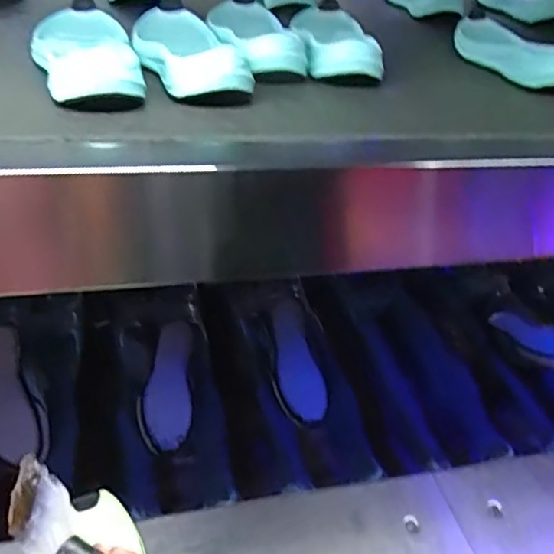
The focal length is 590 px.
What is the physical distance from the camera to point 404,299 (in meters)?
1.004

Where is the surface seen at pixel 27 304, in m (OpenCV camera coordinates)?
(-0.395, 0.044, 0.932)

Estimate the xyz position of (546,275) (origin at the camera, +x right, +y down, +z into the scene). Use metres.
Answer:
(0.525, -0.002, 1.155)

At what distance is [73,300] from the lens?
0.956 metres

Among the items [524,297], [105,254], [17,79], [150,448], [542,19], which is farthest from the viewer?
[524,297]

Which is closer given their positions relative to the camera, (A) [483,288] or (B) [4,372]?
(B) [4,372]

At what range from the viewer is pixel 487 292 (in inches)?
43.27

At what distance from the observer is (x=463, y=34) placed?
2.472 ft

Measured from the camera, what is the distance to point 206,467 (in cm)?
87.9

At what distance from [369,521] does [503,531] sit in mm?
162

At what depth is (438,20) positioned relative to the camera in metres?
0.878

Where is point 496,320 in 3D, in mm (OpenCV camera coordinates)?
(382, 75, 1030)

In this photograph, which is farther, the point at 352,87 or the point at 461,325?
the point at 461,325

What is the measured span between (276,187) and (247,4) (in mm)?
232

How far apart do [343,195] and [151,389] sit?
35.8 centimetres

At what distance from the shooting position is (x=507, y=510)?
701 millimetres

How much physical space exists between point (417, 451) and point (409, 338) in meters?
0.182

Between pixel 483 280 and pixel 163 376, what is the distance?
62.9 centimetres

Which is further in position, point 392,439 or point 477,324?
point 477,324

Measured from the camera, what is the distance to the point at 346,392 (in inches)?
38.96

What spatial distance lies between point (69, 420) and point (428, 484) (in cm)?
46.7

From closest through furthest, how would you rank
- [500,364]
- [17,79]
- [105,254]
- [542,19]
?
[17,79] → [105,254] → [542,19] → [500,364]

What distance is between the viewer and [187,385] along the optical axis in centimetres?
80.5
